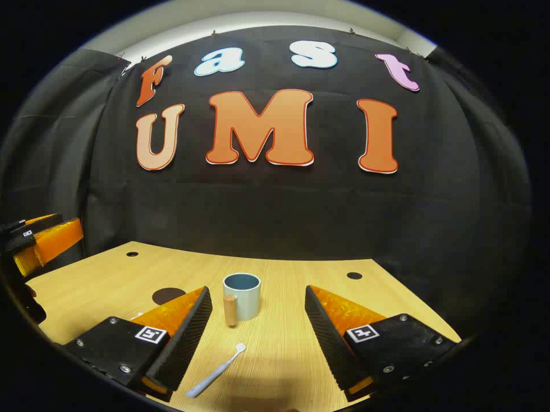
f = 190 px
Do you have the wooden worktop in sight? Return a boolean.
=> true
